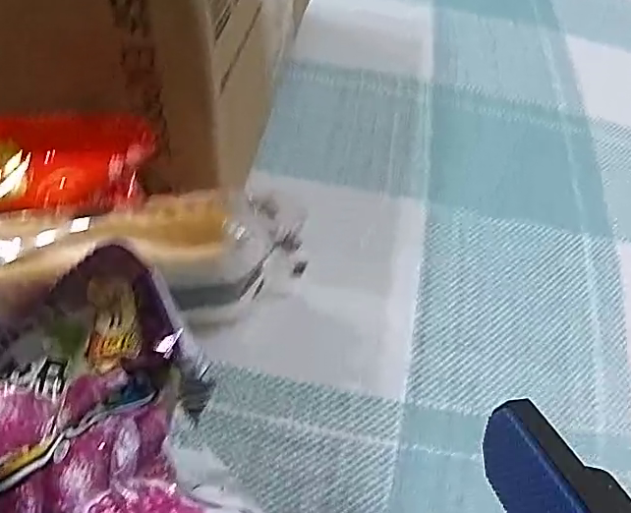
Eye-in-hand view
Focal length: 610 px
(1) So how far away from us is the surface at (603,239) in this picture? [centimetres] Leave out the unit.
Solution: 23.5
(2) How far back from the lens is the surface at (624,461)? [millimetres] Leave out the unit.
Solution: 177
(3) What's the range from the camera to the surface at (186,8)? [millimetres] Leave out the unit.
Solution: 139
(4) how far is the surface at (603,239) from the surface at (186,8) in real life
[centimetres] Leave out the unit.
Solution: 18.9
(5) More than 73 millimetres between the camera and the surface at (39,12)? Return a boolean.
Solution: true
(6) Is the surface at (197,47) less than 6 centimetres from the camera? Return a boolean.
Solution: false
